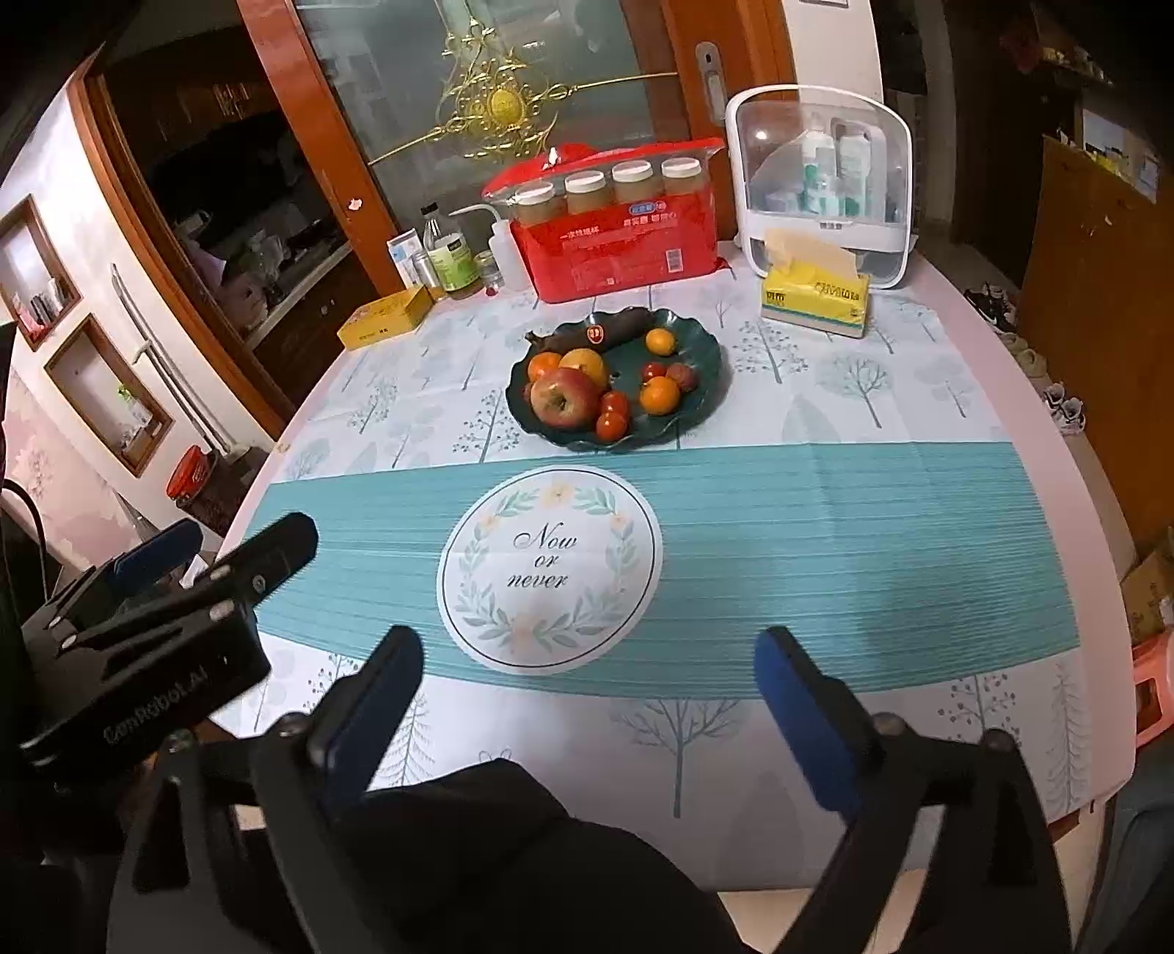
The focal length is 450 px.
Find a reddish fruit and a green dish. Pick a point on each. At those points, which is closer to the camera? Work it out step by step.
Reddish fruit: at (613, 425), depth ≈ 41.3 cm
Green dish: at (625, 329), depth ≈ 50.8 cm
Compare the depths: 41.3 < 50.8
Closer to the camera: reddish fruit
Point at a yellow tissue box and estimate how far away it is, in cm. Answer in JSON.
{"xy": [381, 319], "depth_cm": 71.2}
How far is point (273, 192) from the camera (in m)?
1.440
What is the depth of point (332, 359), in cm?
153.1
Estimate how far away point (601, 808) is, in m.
0.252
